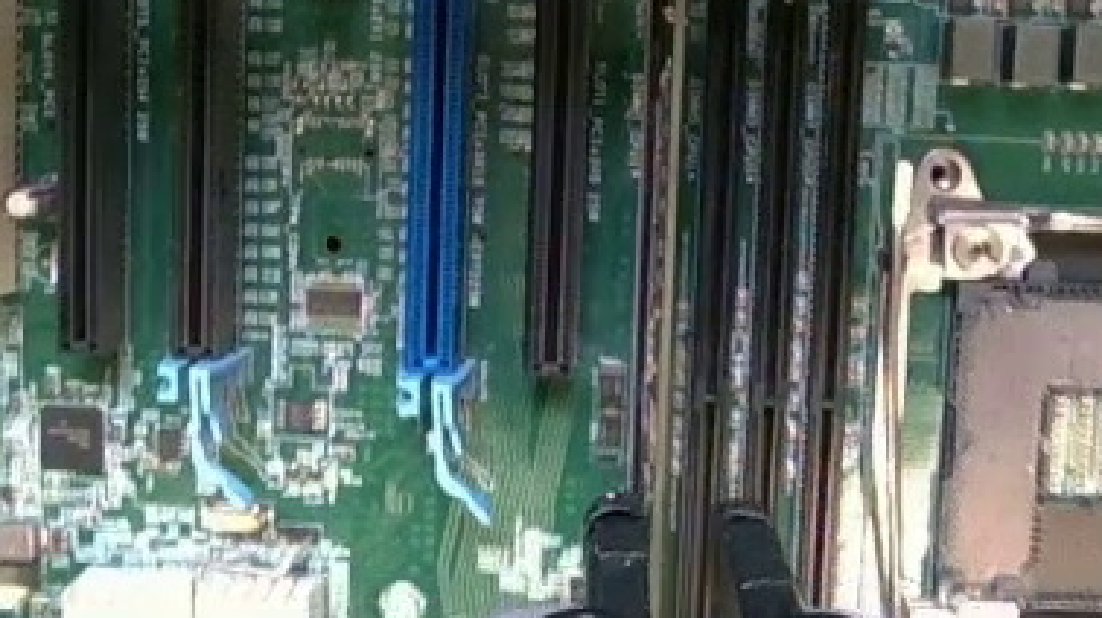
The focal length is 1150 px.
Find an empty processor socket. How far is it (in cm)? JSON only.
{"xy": [1094, 438], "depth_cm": 20.2}
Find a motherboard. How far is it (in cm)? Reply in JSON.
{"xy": [322, 217], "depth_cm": 20.4}
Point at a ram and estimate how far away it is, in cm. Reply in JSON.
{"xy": [671, 336], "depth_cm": 20.0}
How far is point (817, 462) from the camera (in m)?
0.203
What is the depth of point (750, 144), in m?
0.200
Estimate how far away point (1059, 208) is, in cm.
20.0
